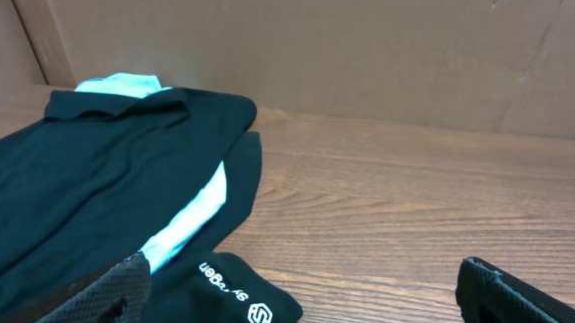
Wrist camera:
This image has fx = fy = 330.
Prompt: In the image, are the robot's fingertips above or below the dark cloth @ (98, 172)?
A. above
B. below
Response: B. below

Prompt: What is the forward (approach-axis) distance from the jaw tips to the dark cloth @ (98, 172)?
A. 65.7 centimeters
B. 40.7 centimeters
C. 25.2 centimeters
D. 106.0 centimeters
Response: C. 25.2 centimeters

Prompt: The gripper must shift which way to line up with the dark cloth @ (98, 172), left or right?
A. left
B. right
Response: A. left

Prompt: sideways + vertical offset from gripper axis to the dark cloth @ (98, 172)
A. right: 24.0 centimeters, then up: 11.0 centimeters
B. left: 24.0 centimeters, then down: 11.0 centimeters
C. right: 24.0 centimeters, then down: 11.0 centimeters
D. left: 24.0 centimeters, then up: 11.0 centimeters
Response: B. left: 24.0 centimeters, then down: 11.0 centimeters

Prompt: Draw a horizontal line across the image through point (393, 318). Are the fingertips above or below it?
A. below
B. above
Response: B. above

